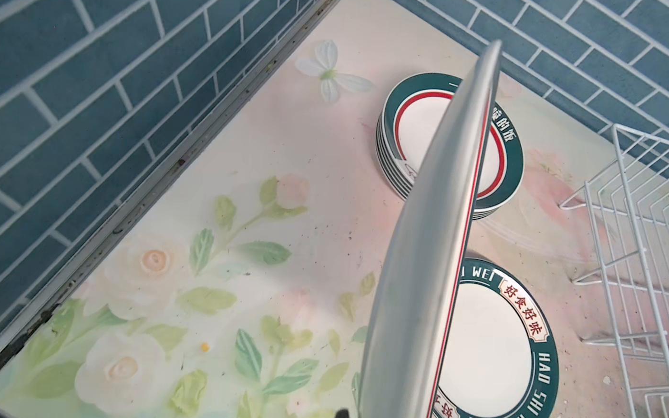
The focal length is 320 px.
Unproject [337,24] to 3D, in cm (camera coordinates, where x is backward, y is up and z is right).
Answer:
(-54.1, 27.3, 0.8)

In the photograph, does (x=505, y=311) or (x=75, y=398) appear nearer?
(x=75, y=398)

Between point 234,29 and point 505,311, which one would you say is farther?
point 234,29

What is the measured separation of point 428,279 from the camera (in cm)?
7.2

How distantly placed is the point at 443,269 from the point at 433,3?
2.124 ft

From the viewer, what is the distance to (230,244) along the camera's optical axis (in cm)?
35.9

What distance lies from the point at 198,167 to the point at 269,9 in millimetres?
254

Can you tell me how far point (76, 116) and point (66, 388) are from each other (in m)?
0.22

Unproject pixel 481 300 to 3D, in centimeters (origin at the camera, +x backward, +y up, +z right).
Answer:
(-36.5, -10.5, 17.8)

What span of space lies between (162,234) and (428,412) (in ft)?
1.15

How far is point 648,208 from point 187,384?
714mm

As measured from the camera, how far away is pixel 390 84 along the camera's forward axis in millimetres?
505

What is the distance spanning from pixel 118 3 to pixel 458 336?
44.2cm

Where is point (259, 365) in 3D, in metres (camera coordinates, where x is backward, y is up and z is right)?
(-0.312, -0.145, -0.073)

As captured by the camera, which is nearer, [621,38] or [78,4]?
[78,4]

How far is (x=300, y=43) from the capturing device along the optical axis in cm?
50.8

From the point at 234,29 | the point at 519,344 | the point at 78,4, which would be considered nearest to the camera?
the point at 78,4

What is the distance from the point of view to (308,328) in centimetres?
33.4

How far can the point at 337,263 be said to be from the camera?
0.37 metres

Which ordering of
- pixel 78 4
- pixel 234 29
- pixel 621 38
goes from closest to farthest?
1. pixel 78 4
2. pixel 234 29
3. pixel 621 38

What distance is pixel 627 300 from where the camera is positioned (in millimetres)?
421

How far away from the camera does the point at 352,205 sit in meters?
0.40

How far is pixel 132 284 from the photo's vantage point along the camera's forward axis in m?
0.33
